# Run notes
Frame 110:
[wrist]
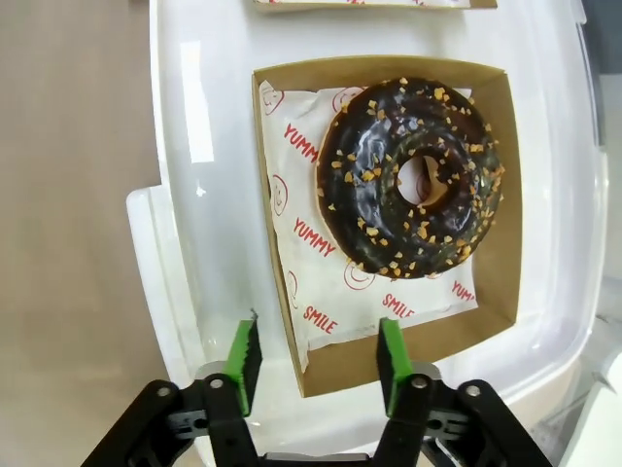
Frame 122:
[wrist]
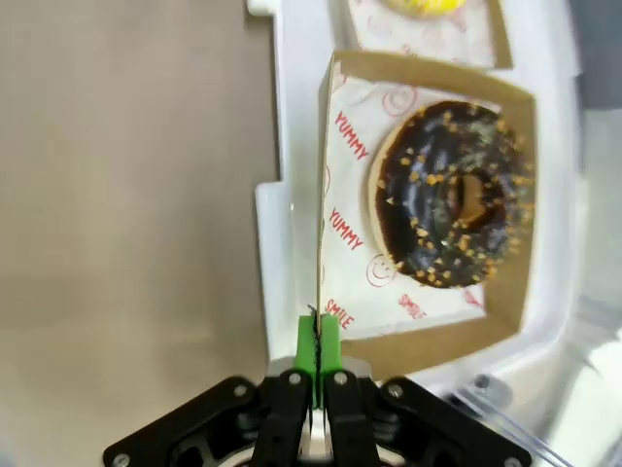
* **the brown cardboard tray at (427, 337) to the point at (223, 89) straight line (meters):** 0.205
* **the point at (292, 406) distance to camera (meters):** 0.089
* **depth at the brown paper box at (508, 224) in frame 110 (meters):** 0.167
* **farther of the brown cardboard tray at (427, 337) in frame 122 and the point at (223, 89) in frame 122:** brown cardboard tray at (427, 337) in frame 122
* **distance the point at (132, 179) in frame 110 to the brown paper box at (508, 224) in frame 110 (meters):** 0.191
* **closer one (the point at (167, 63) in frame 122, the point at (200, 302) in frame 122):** point at (167, 63) in frame 122
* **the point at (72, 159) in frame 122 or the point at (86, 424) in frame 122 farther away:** point at (86, 424) in frame 122
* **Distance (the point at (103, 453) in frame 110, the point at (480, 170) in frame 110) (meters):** 0.174
